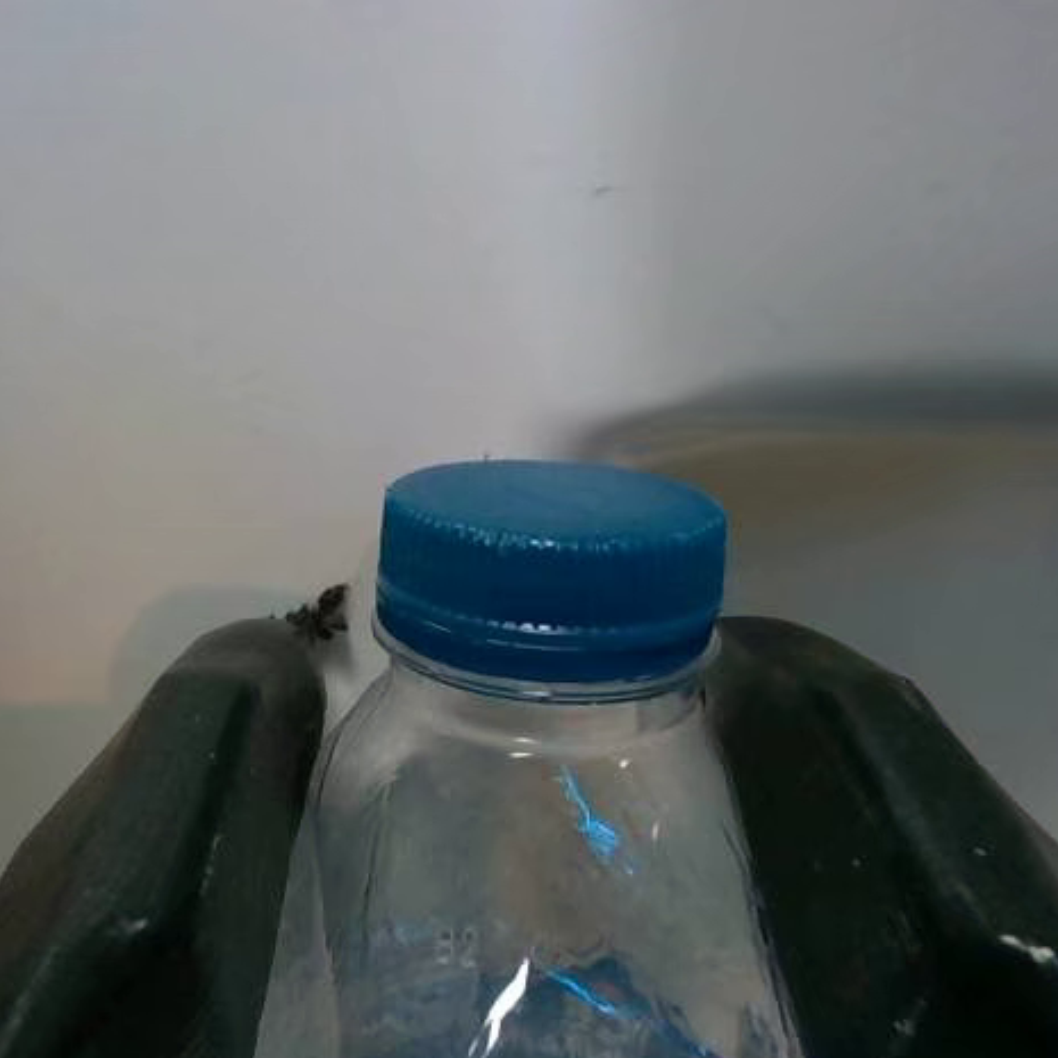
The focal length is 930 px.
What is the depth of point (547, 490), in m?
0.081
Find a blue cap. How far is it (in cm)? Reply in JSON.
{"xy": [526, 569], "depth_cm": 6.9}
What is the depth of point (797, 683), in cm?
7.6
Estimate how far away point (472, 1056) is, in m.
0.088
